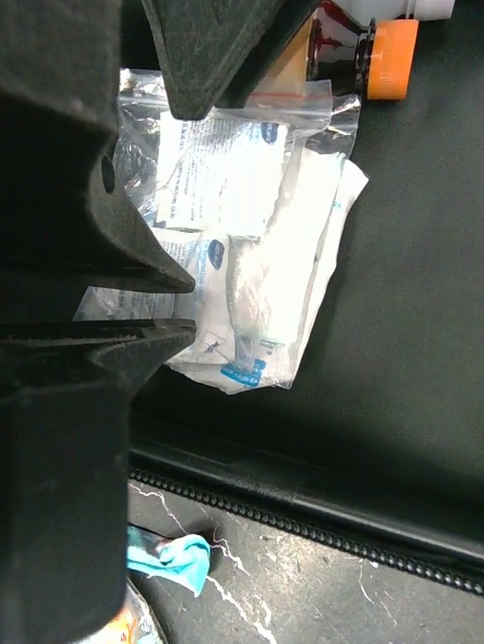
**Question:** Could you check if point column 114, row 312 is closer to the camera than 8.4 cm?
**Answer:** no

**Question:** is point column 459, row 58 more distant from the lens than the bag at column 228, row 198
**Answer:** yes

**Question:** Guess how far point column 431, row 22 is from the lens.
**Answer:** Approximately 20.7 cm.

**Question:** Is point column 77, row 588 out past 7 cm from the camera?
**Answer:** no

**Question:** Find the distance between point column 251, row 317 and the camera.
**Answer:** About 15.5 cm from the camera.

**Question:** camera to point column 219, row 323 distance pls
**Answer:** The depth is 15.4 cm.

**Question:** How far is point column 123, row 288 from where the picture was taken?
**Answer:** About 13.3 cm.

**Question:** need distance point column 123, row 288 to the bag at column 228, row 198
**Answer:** Roughly 5.6 cm.

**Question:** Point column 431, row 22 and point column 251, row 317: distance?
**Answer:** Somewhere around 17.6 cm.

